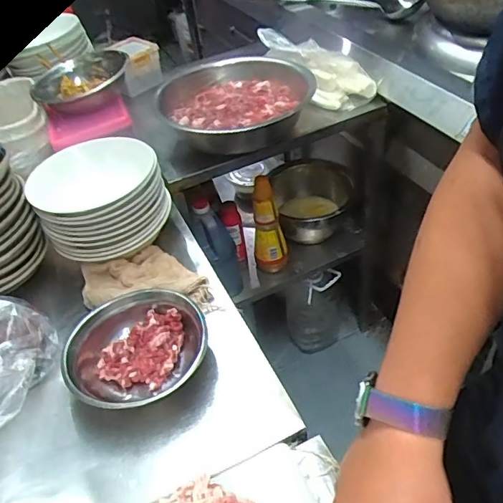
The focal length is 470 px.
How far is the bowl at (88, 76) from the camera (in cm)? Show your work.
Edges: (31, 94), (126, 62)
Real size ~ 16.8 cm
Size in the image = sqrt((126 - 31)**2 + (94 - 62)**2) = 100 px
Depth = focal length * real size / size in the image = 470 * 16.8 / 100 = 79.0 cm
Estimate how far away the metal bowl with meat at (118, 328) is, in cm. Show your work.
Edges: (63, 349), (207, 349)
Real size ~ 18.5 cm
Size in the image = 207 - 63 = 144 px
Depth = focal length * real size / size in the image = 470 * 18.5 / 144 = 60.4 cm
